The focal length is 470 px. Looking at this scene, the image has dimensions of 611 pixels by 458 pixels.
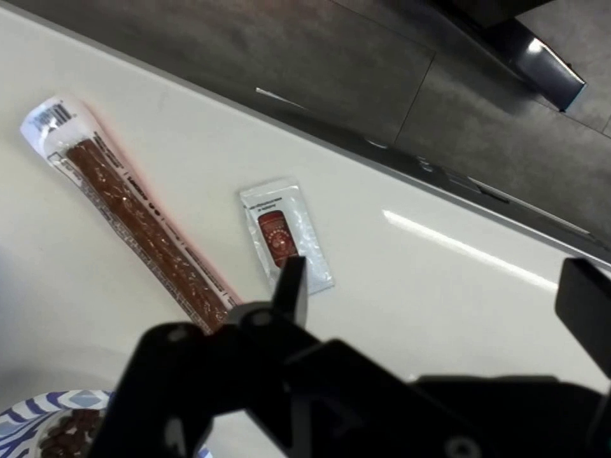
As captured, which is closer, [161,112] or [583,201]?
[161,112]

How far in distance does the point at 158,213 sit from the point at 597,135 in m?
1.138

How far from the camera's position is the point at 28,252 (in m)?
0.289

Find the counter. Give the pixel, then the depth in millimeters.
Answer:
[410, 305], 292 millimeters

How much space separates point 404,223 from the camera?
0.278 metres

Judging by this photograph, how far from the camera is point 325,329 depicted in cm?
29.8

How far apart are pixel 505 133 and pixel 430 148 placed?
0.591 ft

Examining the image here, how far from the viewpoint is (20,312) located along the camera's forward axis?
300 mm

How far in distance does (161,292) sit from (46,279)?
0.222 feet

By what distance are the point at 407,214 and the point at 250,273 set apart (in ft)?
0.334

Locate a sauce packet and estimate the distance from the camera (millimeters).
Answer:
[282,236], 276 millimeters

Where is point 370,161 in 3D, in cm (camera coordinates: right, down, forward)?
(3.9, -4.0, 27.3)

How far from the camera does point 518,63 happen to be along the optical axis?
3.013 ft

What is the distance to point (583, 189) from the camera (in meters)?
1.108

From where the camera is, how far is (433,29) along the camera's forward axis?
3.362ft

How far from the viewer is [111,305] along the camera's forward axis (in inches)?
11.70

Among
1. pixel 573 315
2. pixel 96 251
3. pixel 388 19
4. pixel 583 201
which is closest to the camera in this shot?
pixel 573 315

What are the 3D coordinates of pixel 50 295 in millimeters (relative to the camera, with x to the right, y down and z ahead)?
(-153, 40, 296)

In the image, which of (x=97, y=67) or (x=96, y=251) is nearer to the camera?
(x=97, y=67)
